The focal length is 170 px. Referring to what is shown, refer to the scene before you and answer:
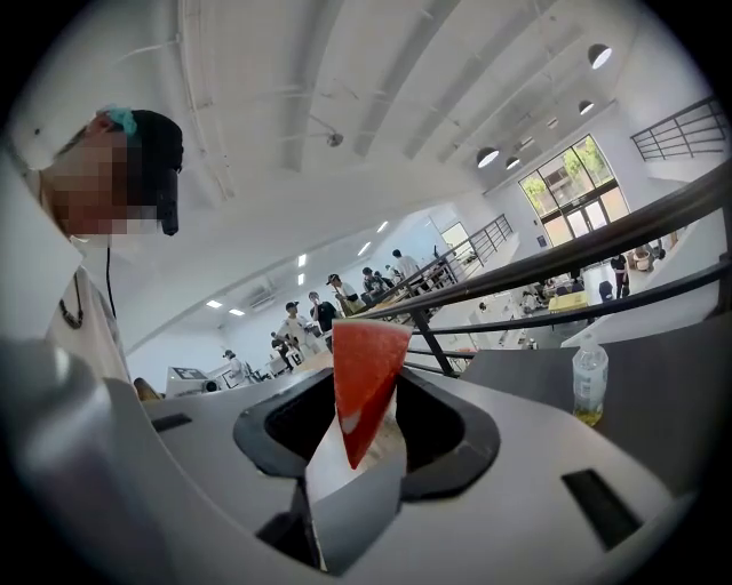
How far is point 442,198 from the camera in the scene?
4.056 metres

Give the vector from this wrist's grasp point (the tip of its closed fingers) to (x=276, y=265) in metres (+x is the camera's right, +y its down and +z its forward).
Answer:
(-1.248, -0.360, 2.143)

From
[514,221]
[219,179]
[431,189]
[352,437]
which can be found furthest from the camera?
[514,221]

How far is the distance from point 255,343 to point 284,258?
5263 millimetres

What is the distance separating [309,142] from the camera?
6.982 feet

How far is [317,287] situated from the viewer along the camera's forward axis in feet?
21.826

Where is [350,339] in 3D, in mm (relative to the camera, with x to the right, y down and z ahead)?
(-9, 30, 95)

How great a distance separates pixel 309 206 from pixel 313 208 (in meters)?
0.083

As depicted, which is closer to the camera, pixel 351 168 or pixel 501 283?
pixel 501 283

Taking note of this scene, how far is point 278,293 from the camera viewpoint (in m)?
6.347

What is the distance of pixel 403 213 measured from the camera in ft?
11.355

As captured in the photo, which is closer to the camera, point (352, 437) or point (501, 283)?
point (352, 437)

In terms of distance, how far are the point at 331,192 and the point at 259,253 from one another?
1.602 metres

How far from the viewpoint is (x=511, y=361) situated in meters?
0.439

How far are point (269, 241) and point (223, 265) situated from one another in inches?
27.73

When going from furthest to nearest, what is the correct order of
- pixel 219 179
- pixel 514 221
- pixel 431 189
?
pixel 514 221 → pixel 431 189 → pixel 219 179

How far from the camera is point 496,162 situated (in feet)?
13.423

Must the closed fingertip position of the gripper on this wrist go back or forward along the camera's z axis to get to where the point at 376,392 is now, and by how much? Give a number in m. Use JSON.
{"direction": "back", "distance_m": 0.021}

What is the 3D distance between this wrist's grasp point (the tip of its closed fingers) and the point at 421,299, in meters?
0.866

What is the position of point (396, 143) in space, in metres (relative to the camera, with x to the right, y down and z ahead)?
(0.666, -3.185, 3.136)

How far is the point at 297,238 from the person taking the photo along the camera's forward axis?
93.96 inches

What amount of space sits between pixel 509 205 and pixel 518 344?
4.702 meters

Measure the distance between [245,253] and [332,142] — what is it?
1.788m

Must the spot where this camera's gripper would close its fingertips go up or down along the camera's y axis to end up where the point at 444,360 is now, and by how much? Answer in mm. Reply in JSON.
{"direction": "down", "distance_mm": 427}

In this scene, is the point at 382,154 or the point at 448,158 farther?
the point at 448,158

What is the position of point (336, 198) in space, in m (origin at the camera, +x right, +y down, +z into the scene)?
(-0.508, -1.558, 2.794)

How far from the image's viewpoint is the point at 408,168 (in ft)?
12.198
